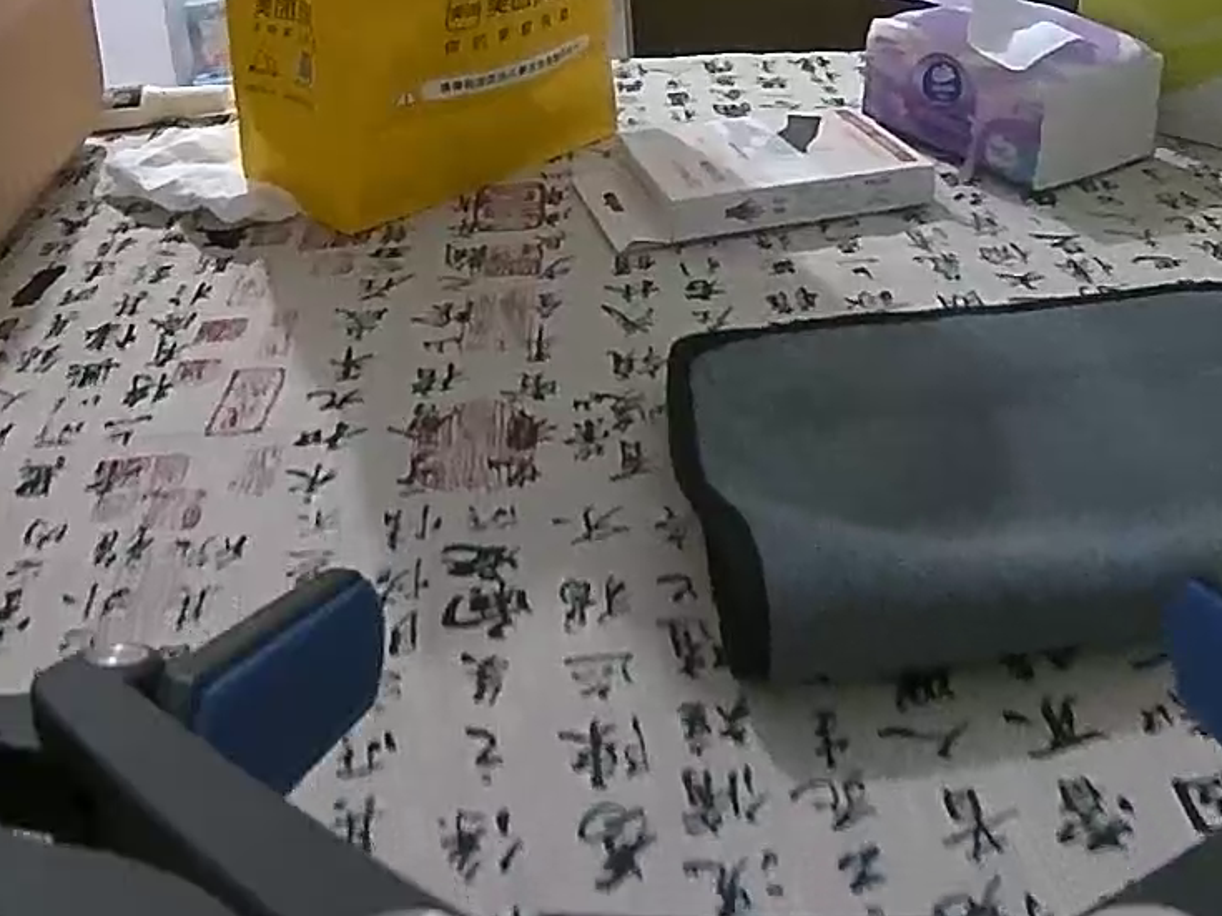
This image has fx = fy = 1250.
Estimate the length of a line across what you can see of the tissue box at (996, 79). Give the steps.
Actual size ~ 16.0 cm
Endpoints: (869, 30), (1153, 141)
Size in pixels = sqrt((1153 - 869)**2 + (141 - 30)**2) = 305 px
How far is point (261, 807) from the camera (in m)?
0.07
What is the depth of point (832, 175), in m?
0.56
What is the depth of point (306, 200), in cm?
55.7
